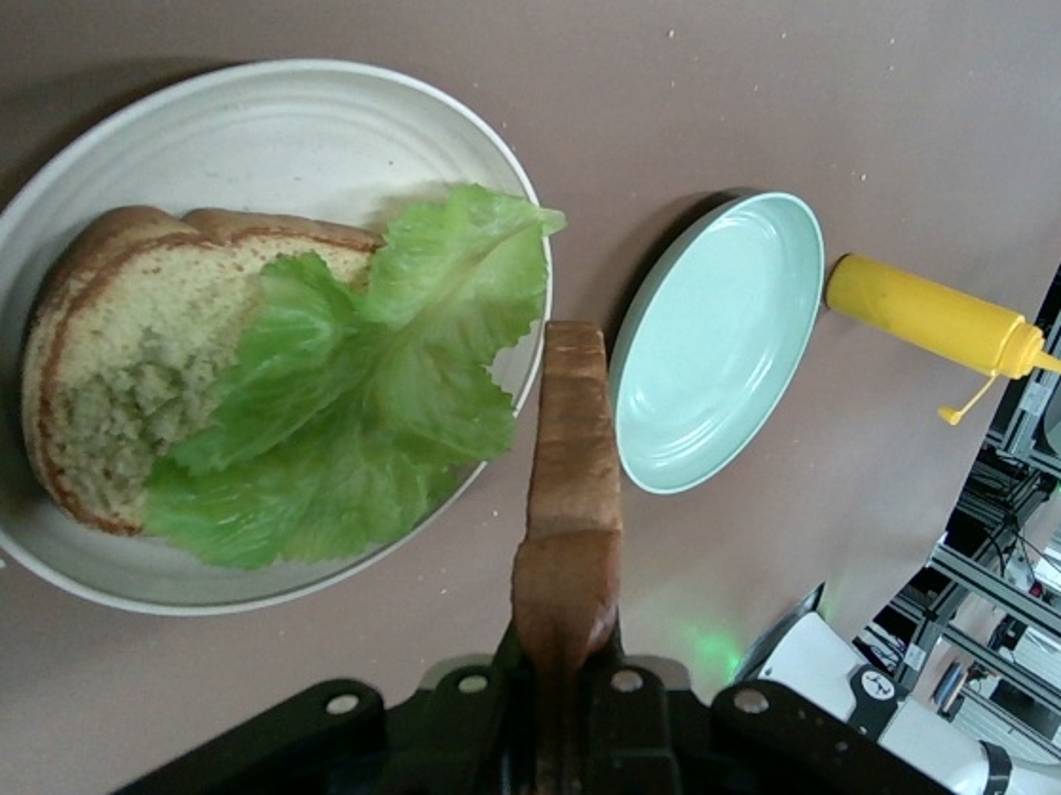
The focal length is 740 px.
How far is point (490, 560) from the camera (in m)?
0.410
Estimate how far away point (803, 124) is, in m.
0.463
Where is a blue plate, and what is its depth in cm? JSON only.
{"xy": [718, 321], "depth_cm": 47.5}
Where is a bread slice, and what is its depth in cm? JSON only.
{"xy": [145, 306], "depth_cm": 20.6}
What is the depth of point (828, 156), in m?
0.503
